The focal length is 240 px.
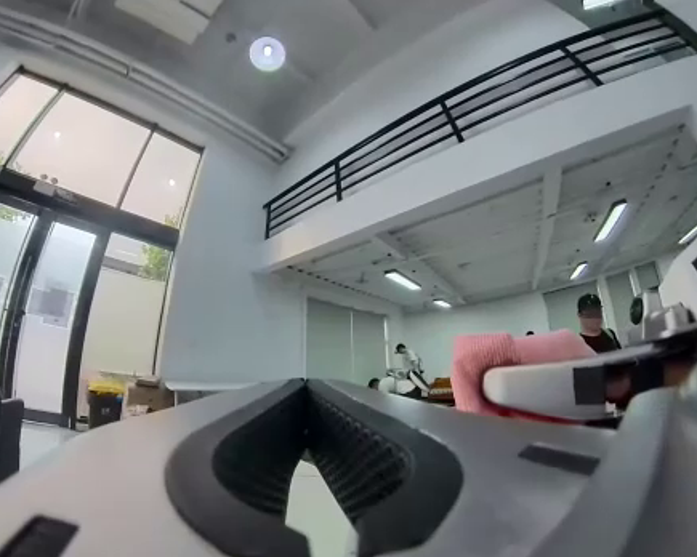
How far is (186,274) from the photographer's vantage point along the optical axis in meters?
2.739

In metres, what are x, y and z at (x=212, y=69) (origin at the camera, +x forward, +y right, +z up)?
(3.034, -2.313, 3.818)

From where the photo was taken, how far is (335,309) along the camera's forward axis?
536.4 cm

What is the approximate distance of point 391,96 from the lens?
117.66 inches

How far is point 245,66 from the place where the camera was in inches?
125.13

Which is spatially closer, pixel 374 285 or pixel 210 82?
pixel 210 82

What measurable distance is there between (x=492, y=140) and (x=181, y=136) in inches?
173.52

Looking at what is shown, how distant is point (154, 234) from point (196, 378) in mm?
2032

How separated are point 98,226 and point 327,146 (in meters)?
3.536

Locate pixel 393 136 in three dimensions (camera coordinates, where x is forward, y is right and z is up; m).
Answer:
(2.715, 0.597, 1.717)

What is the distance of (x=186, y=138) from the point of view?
312.6cm

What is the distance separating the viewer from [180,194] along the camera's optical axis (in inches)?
119.36

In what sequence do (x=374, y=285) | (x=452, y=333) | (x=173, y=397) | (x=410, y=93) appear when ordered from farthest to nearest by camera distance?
(x=452, y=333)
(x=374, y=285)
(x=410, y=93)
(x=173, y=397)

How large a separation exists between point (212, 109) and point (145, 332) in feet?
11.550

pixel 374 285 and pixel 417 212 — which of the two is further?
pixel 374 285

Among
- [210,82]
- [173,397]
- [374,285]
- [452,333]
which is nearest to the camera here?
[173,397]

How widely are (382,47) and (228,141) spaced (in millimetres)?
3082

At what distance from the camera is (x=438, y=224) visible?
299.8cm

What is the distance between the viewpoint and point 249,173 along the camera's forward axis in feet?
12.831

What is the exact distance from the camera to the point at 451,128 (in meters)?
2.376

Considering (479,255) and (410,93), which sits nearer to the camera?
(410,93)

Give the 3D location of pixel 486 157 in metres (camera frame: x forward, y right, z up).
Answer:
(1.911, 1.247, 1.032)

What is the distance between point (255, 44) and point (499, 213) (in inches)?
155.89
